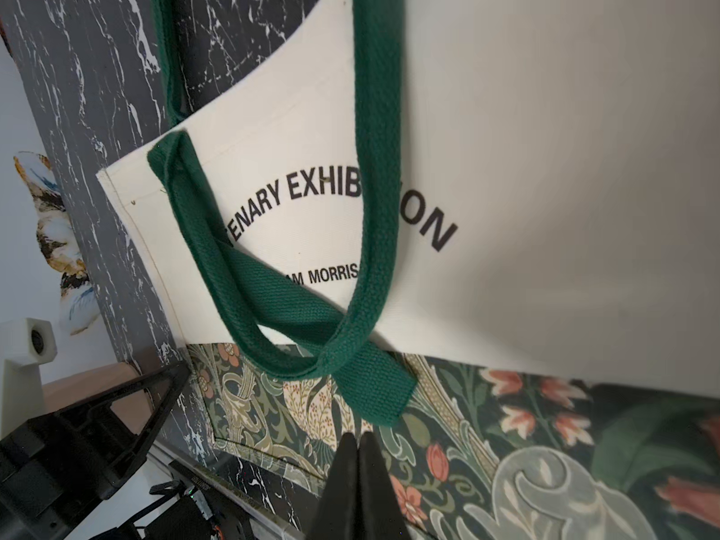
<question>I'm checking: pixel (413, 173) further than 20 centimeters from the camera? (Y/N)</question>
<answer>N</answer>
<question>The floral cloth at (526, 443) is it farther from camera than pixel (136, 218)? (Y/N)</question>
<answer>N</answer>
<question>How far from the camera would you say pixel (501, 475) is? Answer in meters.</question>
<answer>Pixel (501, 475) sits about 0.12 meters away.</answer>
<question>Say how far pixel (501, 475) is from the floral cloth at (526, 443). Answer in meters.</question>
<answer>approx 0.02 meters</answer>
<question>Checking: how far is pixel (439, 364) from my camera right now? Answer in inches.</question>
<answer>Looks like 5 inches.</answer>
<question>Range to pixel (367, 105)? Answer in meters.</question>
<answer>Depth: 0.10 meters.</answer>
